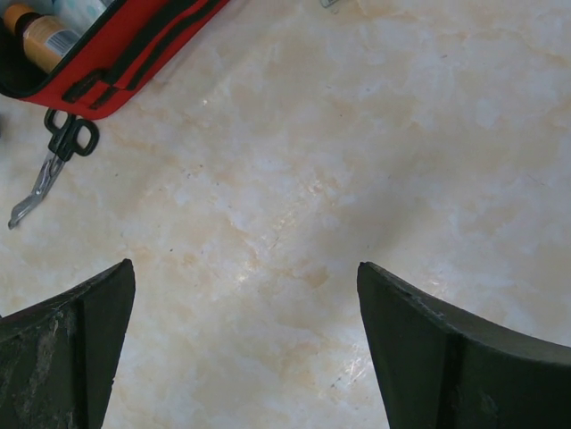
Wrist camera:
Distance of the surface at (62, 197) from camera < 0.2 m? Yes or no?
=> No
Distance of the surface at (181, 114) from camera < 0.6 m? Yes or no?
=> Yes
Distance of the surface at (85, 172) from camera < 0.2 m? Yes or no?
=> No
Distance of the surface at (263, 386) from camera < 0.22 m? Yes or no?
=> No
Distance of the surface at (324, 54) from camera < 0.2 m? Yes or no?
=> No
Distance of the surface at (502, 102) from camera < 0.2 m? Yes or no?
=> No
